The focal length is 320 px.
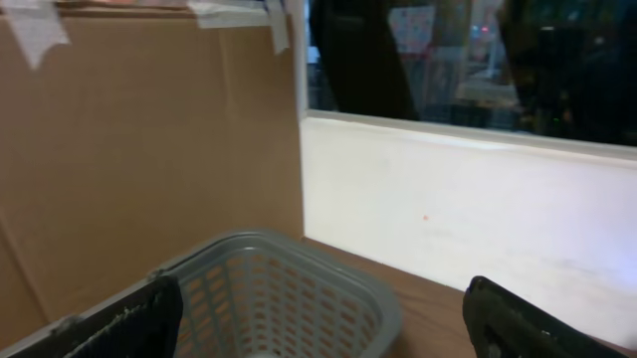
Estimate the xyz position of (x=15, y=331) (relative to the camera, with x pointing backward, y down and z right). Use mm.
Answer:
(-413, 195, -393)

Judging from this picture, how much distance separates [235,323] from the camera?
53.2 centimetres

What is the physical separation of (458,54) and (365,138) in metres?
0.257

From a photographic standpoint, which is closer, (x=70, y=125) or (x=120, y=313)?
(x=120, y=313)

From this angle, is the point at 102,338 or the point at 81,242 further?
the point at 81,242

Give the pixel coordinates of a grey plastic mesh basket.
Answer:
(298,288)

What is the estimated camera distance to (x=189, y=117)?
1.844ft

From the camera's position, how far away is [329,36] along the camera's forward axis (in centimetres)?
75.1

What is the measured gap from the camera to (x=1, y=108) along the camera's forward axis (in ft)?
1.190

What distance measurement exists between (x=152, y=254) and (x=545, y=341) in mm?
599

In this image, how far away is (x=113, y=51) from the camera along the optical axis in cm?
44.6

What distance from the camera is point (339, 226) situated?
35.05 inches

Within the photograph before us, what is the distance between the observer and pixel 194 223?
2.008 ft

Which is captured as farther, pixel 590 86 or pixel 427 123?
pixel 427 123

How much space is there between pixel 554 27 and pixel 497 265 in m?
0.470

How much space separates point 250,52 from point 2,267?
0.510 m

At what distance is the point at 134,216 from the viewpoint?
51.2cm

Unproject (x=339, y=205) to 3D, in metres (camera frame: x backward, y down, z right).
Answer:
(-0.864, 0.068, 0.051)
